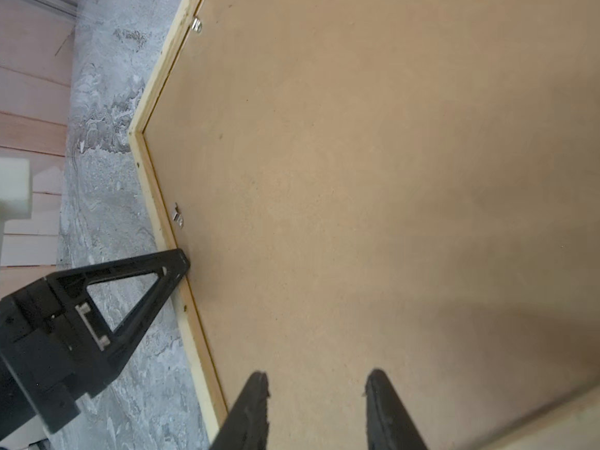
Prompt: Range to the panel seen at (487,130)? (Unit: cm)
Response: 12 centimetres

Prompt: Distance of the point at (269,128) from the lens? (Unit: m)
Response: 0.21 metres

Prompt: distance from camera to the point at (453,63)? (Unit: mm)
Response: 131 millimetres

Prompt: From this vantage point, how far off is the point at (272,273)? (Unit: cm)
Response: 21 centimetres

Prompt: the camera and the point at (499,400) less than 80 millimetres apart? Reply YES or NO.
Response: NO

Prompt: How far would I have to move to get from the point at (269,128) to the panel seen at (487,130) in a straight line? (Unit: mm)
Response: 128 millimetres

